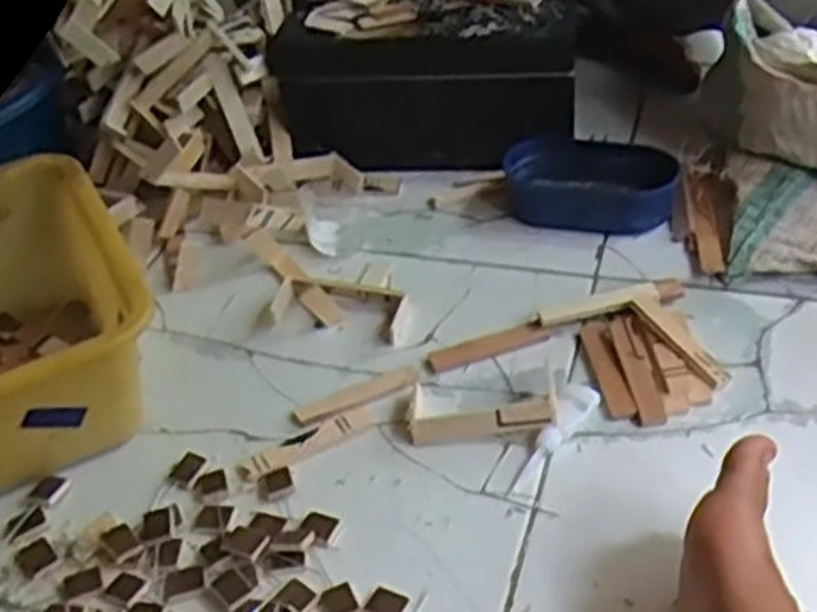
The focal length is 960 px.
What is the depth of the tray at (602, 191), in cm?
87.8
